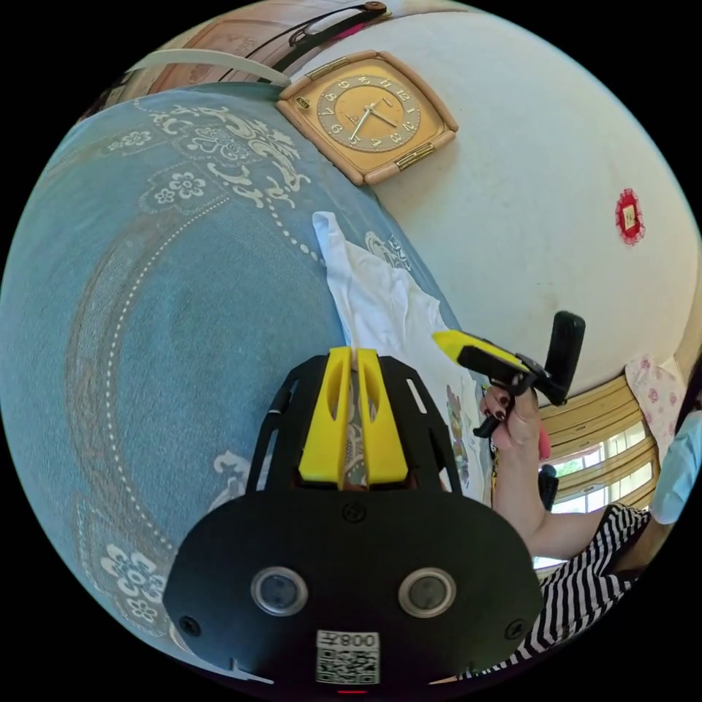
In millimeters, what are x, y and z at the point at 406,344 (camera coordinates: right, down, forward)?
(83, -21, 320)

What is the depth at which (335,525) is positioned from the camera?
4.4 cm

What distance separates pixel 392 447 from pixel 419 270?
615mm

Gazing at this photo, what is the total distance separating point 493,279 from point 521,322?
1.048 ft

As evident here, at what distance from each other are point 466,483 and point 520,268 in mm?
790

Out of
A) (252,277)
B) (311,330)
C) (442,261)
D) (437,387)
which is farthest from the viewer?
(442,261)

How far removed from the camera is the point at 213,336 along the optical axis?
0.357ft

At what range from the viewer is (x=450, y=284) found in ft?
2.44

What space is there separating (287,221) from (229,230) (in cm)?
7.8

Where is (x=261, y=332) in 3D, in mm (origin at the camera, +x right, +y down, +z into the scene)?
(-66, -18, 137)

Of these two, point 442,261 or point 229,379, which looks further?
point 442,261

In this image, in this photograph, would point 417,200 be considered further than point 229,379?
Yes

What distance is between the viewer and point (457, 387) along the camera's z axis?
51.1 cm

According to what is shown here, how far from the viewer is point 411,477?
0.202 ft

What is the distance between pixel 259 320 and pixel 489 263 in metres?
0.84

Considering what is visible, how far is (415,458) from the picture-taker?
6.5 cm

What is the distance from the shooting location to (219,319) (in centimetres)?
11.5

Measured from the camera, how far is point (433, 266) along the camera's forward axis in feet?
2.31

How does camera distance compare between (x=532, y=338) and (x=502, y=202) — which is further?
(x=532, y=338)

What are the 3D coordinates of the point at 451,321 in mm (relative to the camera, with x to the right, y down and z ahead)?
(368, -137, 716)

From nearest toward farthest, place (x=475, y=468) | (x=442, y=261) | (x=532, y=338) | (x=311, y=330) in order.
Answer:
(x=311, y=330) → (x=475, y=468) → (x=442, y=261) → (x=532, y=338)

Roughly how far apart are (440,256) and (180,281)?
2.570 ft

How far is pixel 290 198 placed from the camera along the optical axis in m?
0.21
